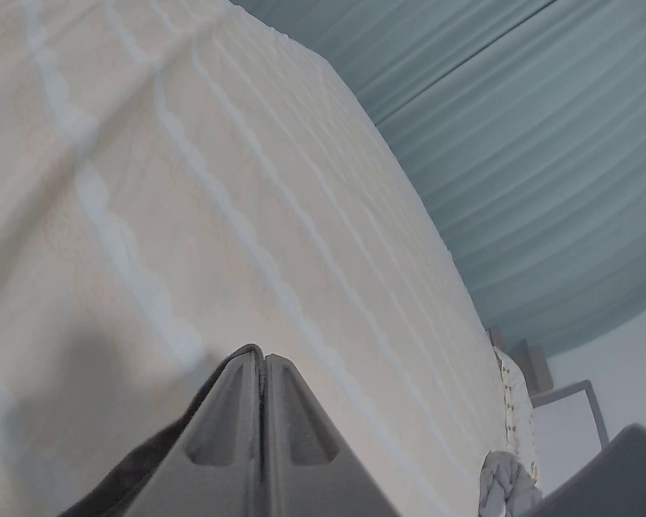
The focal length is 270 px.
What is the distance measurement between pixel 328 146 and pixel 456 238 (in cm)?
117.8

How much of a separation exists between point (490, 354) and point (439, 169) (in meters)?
0.843

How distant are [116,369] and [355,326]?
191mm

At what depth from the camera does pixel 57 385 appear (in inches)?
2.39

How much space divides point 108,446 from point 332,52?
1.528m

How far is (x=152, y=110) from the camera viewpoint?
13.5cm

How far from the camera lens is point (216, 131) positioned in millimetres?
184

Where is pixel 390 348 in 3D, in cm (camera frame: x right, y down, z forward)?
(7.2, 9.4, 28.3)

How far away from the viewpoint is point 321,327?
0.200 m

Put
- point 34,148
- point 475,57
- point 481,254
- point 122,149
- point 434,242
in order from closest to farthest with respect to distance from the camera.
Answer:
point 34,148 < point 122,149 < point 434,242 < point 475,57 < point 481,254

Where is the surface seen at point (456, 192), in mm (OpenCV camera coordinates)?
(657, -298, 1258)

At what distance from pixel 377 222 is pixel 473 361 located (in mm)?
527

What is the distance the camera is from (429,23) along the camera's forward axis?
95.8 centimetres

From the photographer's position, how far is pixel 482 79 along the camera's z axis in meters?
1.006

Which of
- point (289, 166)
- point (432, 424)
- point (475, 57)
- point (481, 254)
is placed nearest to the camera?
point (289, 166)

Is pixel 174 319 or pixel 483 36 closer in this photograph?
pixel 174 319

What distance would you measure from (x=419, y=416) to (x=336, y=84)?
2.962ft

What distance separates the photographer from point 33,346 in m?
0.058

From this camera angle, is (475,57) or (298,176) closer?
(298,176)

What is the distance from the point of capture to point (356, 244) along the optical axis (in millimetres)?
310

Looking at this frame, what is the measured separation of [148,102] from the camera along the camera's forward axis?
13.3cm

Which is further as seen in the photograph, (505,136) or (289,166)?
(505,136)

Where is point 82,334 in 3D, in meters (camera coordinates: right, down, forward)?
(-0.086, 0.032, 0.074)
